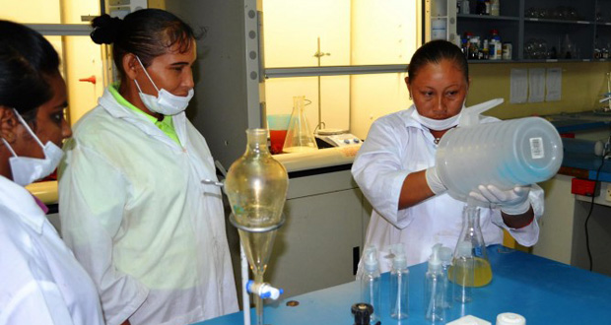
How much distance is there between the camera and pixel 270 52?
309cm

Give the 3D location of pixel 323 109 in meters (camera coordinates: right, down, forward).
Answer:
(0.11, -0.32, 3.32)

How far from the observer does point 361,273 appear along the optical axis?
1.42m

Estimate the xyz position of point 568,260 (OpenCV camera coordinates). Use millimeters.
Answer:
(1314, 491, 2709)

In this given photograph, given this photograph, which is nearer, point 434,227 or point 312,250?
point 434,227

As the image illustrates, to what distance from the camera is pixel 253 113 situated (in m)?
2.18

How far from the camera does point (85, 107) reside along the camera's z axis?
9.24 ft

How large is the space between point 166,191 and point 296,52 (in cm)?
190

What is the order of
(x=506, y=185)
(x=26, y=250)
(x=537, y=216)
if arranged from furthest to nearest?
(x=537, y=216) → (x=506, y=185) → (x=26, y=250)

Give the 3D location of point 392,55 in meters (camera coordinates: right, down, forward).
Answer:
(0.50, -0.61, 3.08)

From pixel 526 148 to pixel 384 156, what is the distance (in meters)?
0.50

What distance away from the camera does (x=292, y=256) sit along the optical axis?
247cm

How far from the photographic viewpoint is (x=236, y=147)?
90.4 inches

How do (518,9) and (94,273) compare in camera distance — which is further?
(518,9)

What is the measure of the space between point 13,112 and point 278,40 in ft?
7.68

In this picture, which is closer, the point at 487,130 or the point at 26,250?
the point at 26,250

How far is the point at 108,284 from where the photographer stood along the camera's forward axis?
1366 mm

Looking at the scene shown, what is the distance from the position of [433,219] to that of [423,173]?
8.0 inches

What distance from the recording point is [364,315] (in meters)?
1.00

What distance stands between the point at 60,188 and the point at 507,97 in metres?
3.80

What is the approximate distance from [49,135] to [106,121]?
0.50m

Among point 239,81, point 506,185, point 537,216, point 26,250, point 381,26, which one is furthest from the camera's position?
point 381,26

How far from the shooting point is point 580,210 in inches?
106
